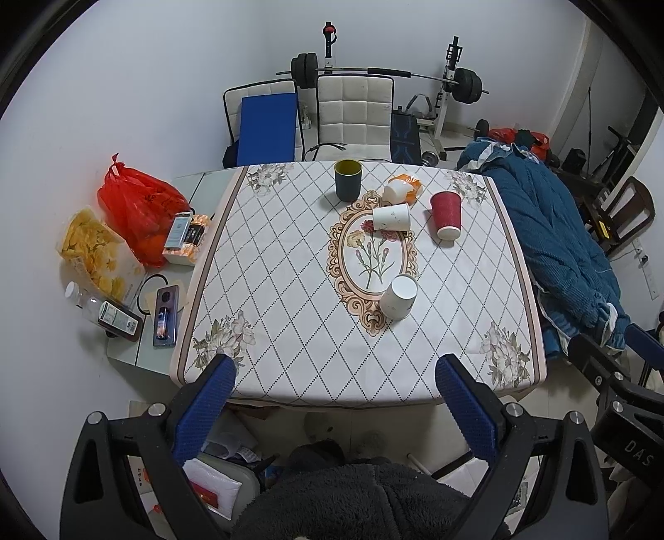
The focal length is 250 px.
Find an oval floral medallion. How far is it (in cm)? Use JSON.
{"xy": [365, 259], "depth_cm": 60.7}
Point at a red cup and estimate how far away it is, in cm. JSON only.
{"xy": [446, 203], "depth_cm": 59.4}
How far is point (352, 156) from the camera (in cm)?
126.4
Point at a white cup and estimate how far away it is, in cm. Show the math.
Location: (397, 298)
Opposite edges: (387, 288), (412, 305)
Size in pixels = √((412 - 387)² + (305 - 288)²) = 30 px
Physical size ≈ 6.0 cm
Depth = focal length × physical size / size in pixels = 250 × 6.0 / 30 = 50.0 cm
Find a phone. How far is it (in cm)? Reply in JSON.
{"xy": [164, 332], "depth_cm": 51.7}
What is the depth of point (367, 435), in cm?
102.0
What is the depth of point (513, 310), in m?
0.530
